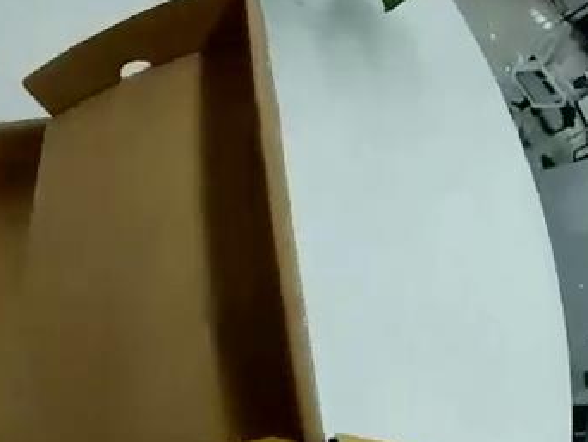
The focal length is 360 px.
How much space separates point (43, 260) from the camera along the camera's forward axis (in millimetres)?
168

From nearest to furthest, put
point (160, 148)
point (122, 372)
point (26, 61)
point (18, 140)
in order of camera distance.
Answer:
point (122, 372) < point (160, 148) < point (18, 140) < point (26, 61)

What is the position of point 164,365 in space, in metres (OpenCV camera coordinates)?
(-0.056, 0.060, 0.139)

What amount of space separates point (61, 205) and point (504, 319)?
540mm

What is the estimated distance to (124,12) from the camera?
37.5 centimetres

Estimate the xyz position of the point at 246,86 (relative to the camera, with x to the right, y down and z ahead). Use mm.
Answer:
(-25, -72, 183)

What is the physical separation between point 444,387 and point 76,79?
1.508 ft

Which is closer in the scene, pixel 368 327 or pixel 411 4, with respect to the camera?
pixel 368 327

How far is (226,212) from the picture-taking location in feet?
0.518

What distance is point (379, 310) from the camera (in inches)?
14.30

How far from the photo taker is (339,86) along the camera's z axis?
1.532ft

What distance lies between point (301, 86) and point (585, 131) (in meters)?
3.304

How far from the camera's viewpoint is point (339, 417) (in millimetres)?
302

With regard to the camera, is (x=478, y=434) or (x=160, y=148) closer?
(x=160, y=148)

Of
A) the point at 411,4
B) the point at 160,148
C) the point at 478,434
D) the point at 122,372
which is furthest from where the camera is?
the point at 411,4

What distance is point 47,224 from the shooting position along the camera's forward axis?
0.575 ft

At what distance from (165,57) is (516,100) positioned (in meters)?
2.909

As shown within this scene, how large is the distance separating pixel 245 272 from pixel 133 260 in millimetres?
56

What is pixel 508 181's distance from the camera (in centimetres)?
58.4

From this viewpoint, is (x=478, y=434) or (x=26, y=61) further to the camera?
(x=478, y=434)

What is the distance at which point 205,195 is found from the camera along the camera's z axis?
0.163 metres

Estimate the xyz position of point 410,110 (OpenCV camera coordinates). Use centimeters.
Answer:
(17.4, -17.2, 51.7)

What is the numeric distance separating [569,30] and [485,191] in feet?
20.133
